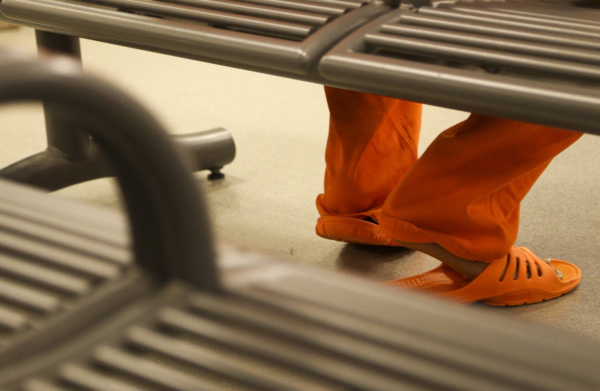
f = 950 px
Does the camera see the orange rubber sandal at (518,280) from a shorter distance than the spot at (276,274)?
No

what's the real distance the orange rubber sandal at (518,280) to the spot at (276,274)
~64.7 cm

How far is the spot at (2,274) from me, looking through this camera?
~88.1 cm

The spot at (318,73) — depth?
~106.4 cm

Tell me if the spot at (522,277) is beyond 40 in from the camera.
Yes

